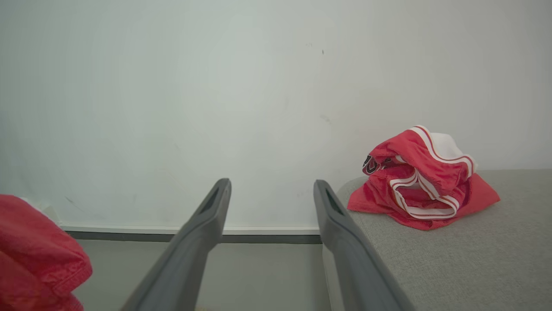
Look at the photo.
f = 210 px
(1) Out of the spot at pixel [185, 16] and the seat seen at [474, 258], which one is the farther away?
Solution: The spot at pixel [185, 16]
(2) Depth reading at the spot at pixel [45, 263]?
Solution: Around 0.226 m
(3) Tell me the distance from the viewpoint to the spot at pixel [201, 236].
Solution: Around 0.077 m
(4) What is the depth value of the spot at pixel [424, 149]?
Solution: Around 0.297 m
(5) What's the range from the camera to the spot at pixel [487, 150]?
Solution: Around 0.547 m
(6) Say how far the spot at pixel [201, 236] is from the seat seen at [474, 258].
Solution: Around 0.318 m
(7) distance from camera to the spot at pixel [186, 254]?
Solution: Around 0.067 m
